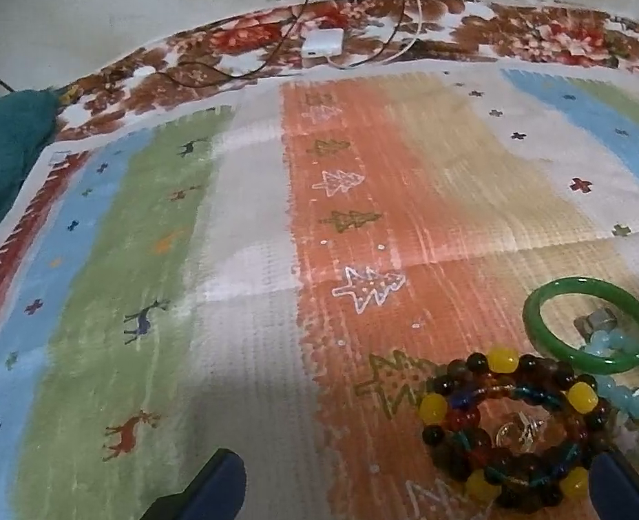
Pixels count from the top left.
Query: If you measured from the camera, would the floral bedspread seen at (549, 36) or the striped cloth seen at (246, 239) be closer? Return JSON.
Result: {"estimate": "striped cloth"}
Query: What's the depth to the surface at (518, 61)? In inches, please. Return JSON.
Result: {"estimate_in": 23.7}
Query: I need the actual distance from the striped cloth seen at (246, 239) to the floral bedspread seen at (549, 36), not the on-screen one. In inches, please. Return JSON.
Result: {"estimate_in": 29.9}
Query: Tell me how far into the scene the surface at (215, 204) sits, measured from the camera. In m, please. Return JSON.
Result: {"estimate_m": 0.346}
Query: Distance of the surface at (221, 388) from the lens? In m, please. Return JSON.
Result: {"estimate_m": 0.205}
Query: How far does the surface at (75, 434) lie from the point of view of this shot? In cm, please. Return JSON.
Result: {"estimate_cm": 19.6}
